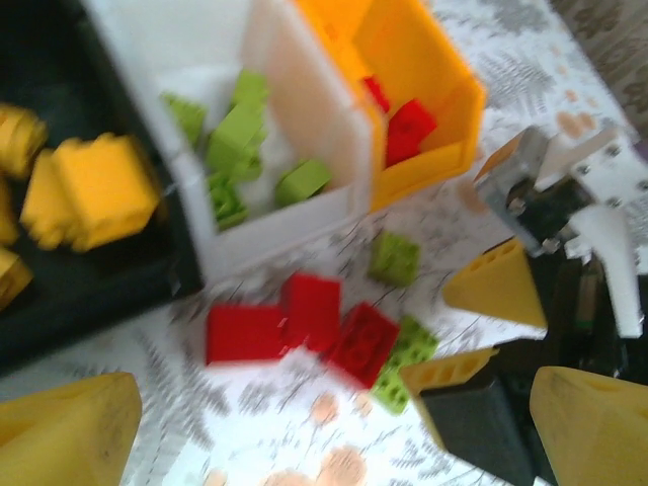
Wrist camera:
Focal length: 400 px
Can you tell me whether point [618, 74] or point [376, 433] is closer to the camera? Point [376, 433].
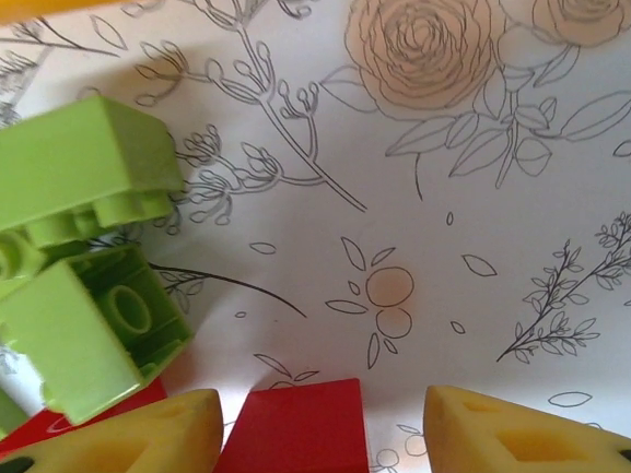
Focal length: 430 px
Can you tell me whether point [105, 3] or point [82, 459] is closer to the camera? Point [82, 459].
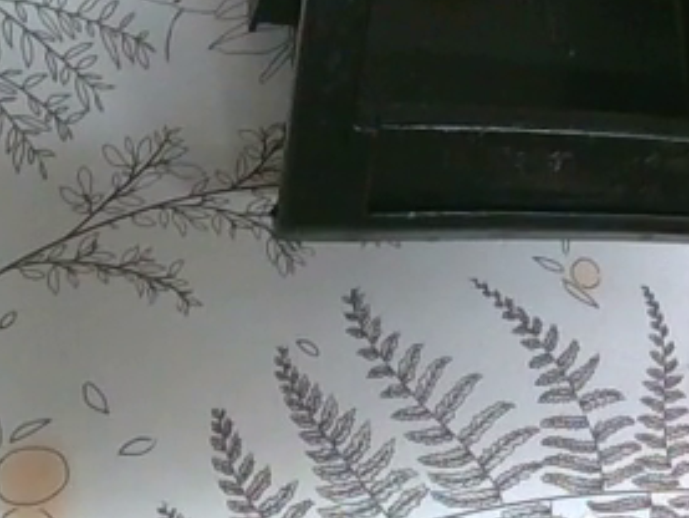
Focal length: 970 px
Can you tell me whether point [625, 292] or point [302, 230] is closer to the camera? Point [302, 230].
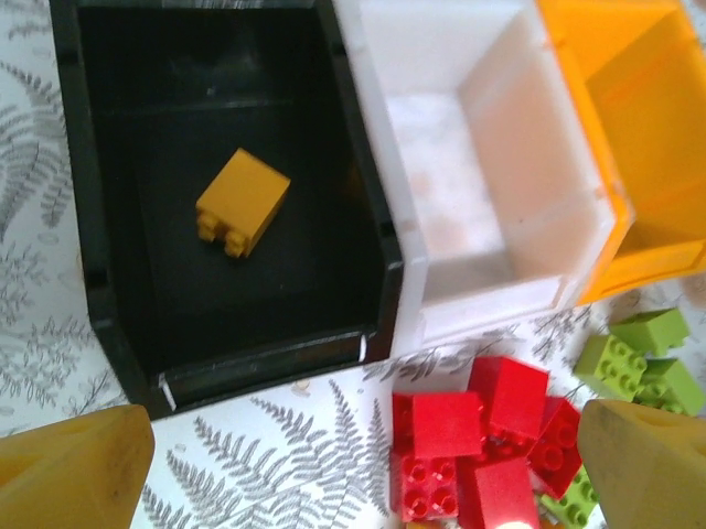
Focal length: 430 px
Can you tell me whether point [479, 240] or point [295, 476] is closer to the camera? Point [295, 476].
